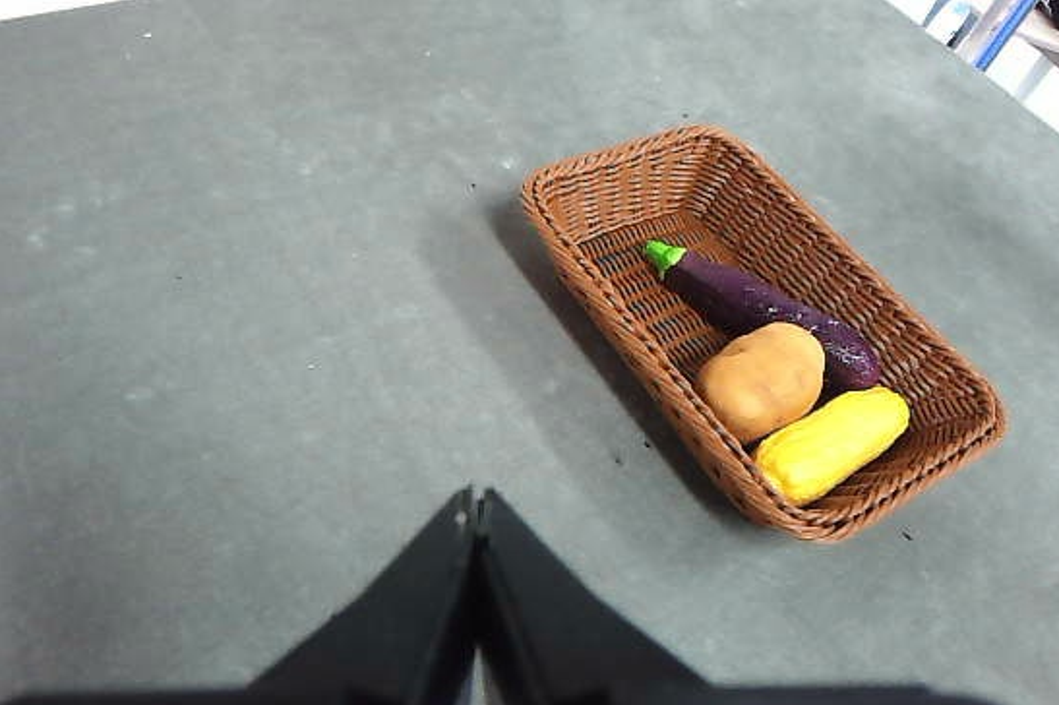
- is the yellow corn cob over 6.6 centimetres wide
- no
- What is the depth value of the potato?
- roughly 49.8 centimetres
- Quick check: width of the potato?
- roughly 7.5 centimetres
